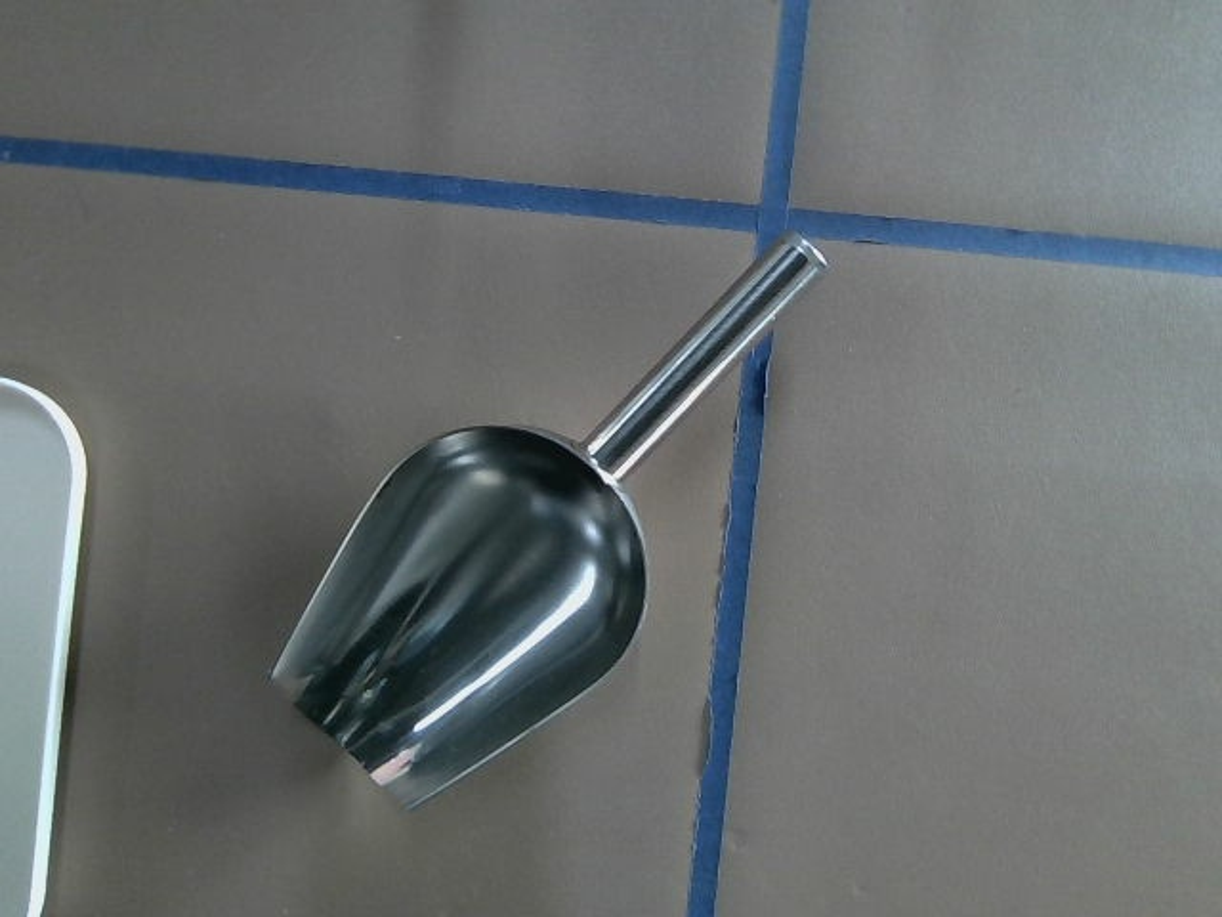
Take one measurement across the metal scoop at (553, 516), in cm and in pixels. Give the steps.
Actual size ~ 23.4 cm
Endpoints: (335, 736), (818, 252)
Size in pixels = sqrt((818 - 335)**2 + (736 - 252)**2) = 684 px
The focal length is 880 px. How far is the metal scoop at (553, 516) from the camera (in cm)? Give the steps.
Distance = focal length * actual size / size in pixels = 880 * 23.4 / 684 = 30.1 cm
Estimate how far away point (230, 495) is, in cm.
32.9
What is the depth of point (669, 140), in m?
0.325
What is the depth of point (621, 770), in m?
0.326
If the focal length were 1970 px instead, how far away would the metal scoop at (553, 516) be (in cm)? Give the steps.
Distance = focal length * actual size / size in pixels = 1970 * 23.4 / 684 = 67.4 cm
